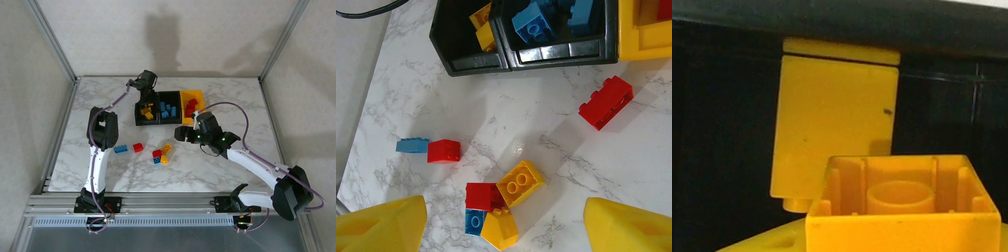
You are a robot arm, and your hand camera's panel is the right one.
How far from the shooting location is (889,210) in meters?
0.08

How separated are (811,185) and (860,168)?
2.9cm

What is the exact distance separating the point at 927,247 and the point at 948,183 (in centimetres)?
2.9

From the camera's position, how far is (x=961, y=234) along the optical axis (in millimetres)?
68

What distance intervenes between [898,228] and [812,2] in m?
0.04

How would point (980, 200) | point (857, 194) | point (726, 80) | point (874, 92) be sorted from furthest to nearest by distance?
1. point (726, 80)
2. point (874, 92)
3. point (857, 194)
4. point (980, 200)

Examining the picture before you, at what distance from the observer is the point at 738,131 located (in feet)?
0.50

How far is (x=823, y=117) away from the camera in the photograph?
0.394 ft

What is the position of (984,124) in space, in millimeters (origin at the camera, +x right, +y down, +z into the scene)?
(52, 0, 152)

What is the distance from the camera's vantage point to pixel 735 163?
153mm

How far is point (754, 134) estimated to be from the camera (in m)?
0.15

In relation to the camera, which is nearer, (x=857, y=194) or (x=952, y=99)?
(x=857, y=194)

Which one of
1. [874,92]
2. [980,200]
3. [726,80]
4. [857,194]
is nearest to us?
[980,200]

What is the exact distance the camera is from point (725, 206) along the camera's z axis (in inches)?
6.07

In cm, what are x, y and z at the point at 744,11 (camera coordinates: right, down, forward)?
(-1.6, -1.9, 7.5)

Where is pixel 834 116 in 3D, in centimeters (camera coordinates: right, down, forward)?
(-0.1, -0.3, 12.0)

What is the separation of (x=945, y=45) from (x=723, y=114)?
0.312 ft

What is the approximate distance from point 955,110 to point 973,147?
1.5 centimetres

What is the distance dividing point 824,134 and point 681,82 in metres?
0.06

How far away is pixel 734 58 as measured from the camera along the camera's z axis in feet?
0.49

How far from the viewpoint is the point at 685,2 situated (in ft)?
0.24

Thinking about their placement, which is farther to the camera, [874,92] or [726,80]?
[726,80]
